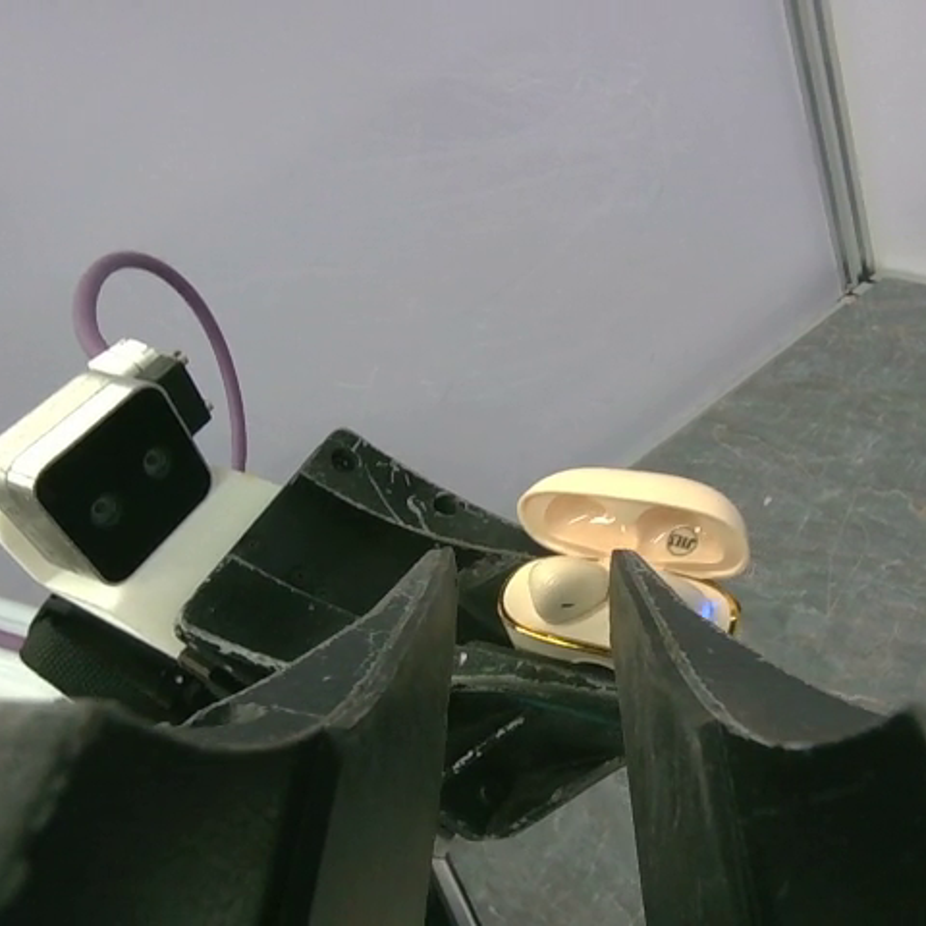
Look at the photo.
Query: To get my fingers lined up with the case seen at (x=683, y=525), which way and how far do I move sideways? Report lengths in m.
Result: Right 0.032 meters
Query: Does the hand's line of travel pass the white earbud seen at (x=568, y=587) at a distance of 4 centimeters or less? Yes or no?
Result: Yes
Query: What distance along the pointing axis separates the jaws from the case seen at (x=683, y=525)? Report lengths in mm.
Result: 13 millimeters
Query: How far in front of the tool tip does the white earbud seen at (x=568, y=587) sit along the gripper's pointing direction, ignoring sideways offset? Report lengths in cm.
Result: 0.8 centimeters
